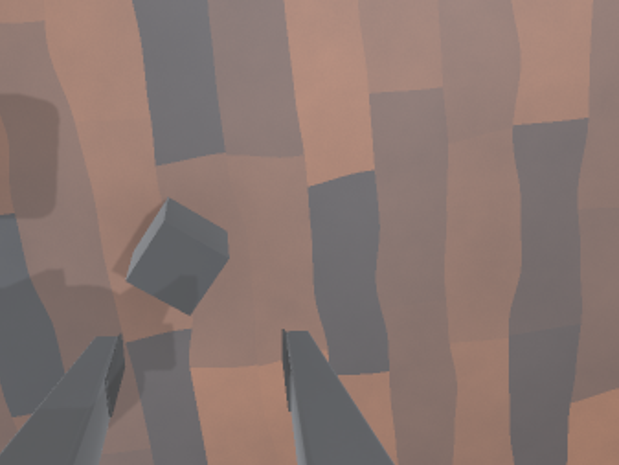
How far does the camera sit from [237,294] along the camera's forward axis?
0.282m

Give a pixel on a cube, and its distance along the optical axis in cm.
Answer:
(179, 256), 24.1 cm

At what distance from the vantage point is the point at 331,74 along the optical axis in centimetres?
25.4

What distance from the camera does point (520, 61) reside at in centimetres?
26.4

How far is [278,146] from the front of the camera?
26.1 cm

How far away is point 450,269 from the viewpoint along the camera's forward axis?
0.293 meters

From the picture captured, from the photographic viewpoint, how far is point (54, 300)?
27.0cm
